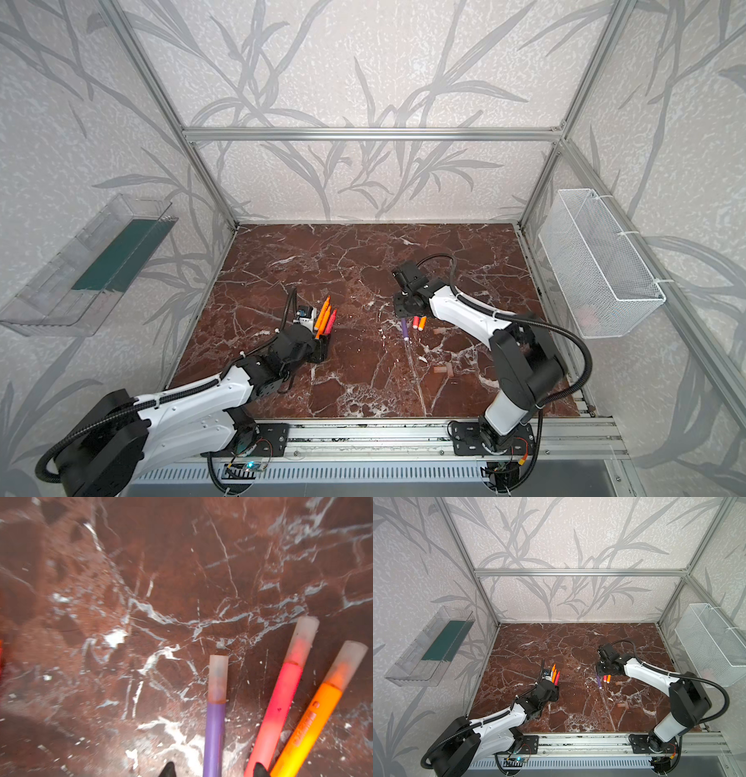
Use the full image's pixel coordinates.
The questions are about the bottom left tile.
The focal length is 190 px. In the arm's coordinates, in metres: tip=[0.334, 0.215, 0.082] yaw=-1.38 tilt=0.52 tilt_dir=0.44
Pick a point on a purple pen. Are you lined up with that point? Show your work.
Purple pen: pixel (213, 748)
Going straight down, the gripper lands at: (219, 731)
Error right in the image: about -0.006 m
Error up in the image: about -0.013 m
Image right, in the arm's axes = (cos(yaw), sin(yaw)) = (cos(-1.38), sin(-1.38)) = (0.190, -0.982)
Image up, in the arm's axes = (-sin(yaw), cos(yaw)) = (0.982, 0.190)
Move = error right * image right + error up * image up = -0.006 * (0.190, -0.982) + (-0.013) * (0.982, 0.190) = (-0.014, 0.003) m
Target = tip + move = (0.334, 0.215) + (-0.014, 0.003) = (0.320, 0.218) m
Length of the move = sqrt((-0.014)^2 + 0.003^2) = 0.014 m
Lined up (within 0.02 m)? 0.014 < 0.02, so yes
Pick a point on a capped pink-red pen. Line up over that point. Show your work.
Capped pink-red pen: pixel (276, 714)
Going straight down, the gripper lands at: (219, 731)
Error right in the image: about 0.043 m
Error up in the image: about 0.014 m
Image right, in the arm's axes = (cos(yaw), sin(yaw)) = (cos(-1.38), sin(-1.38)) = (0.190, -0.982)
Image up, in the arm's axes = (-sin(yaw), cos(yaw)) = (0.982, 0.190)
Move = error right * image right + error up * image up = 0.043 * (0.190, -0.982) + 0.014 * (0.982, 0.190) = (0.022, -0.040) m
Target = tip + move = (0.334, 0.215) + (0.022, -0.040) = (0.356, 0.175) m
Length of the move = sqrt(0.022^2 + (-0.040)^2) = 0.046 m
Lined up already (within 0.02 m)? 0.046 >= 0.02, so no
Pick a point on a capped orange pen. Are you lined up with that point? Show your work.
Capped orange pen: pixel (309, 725)
Going straight down, the gripper lands at: (219, 731)
Error right in the image: about 0.067 m
Error up in the image: about 0.006 m
Image right, in the arm's axes = (cos(yaw), sin(yaw)) = (cos(-1.38), sin(-1.38)) = (0.190, -0.982)
Image up, in the arm's axes = (-sin(yaw), cos(yaw)) = (0.982, 0.190)
Move = error right * image right + error up * image up = 0.067 * (0.190, -0.982) + 0.006 * (0.982, 0.190) = (0.019, -0.065) m
Target = tip + move = (0.334, 0.215) + (0.019, -0.065) = (0.353, 0.150) m
Length of the move = sqrt(0.019^2 + (-0.065)^2) = 0.068 m
Lined up (within 0.02 m)? 0.068 >= 0.02, so no
